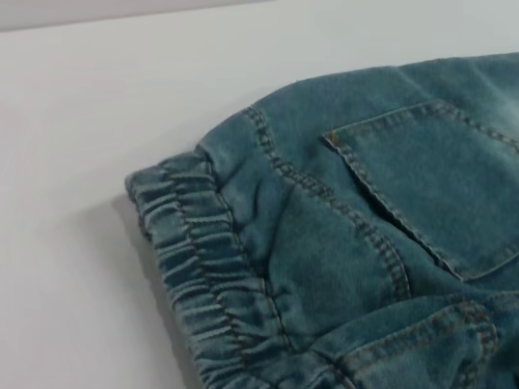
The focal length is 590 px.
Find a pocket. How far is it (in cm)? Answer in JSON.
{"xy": [459, 185], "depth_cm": 40.5}
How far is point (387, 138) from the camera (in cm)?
40.8
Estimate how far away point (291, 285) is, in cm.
30.4
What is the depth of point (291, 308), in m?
0.298
